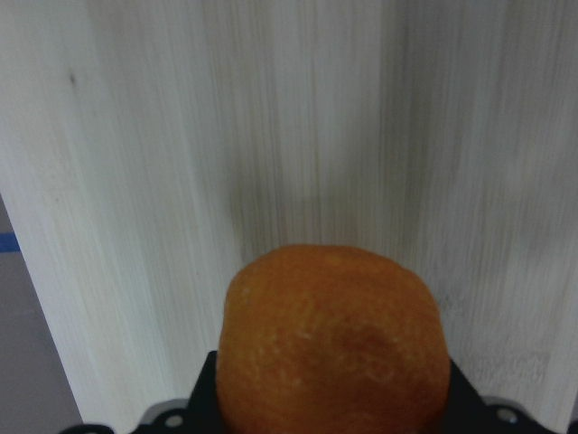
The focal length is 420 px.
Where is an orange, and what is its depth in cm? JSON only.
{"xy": [331, 345], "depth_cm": 11.4}
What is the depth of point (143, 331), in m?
0.203
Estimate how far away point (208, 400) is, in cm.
11.8
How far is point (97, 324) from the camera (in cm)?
20.4
